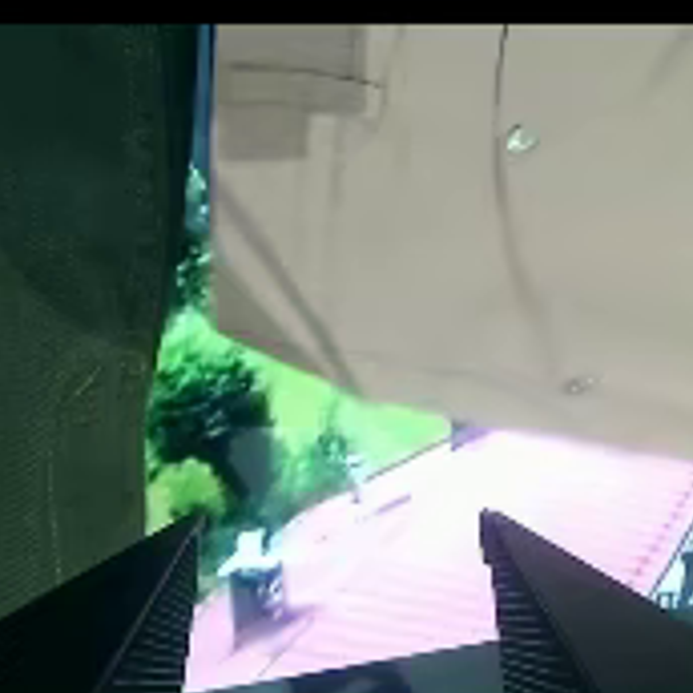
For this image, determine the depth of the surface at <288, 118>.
I'd say 32.7 centimeters.

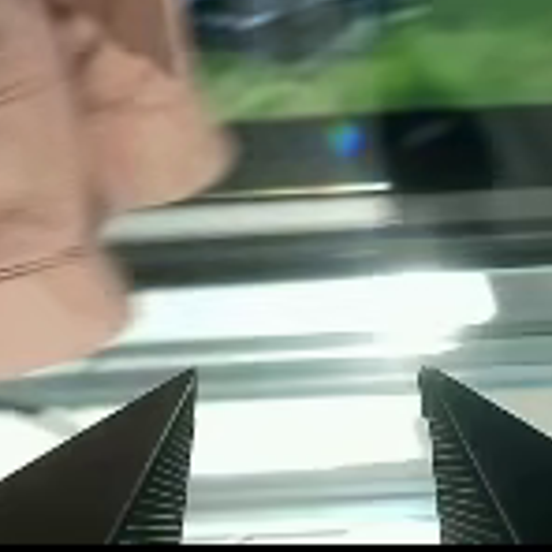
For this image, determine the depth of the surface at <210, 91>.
I'd say 29.3 centimeters.

